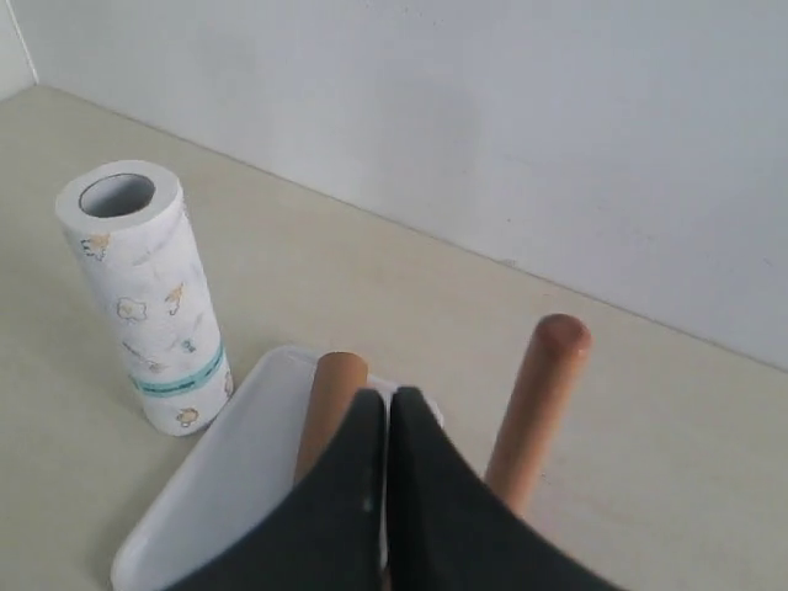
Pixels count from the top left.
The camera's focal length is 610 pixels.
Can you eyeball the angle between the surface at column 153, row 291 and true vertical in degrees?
0
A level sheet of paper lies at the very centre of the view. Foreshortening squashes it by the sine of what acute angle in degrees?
47
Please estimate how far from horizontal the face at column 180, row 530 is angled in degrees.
2
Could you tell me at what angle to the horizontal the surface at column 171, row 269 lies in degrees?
90
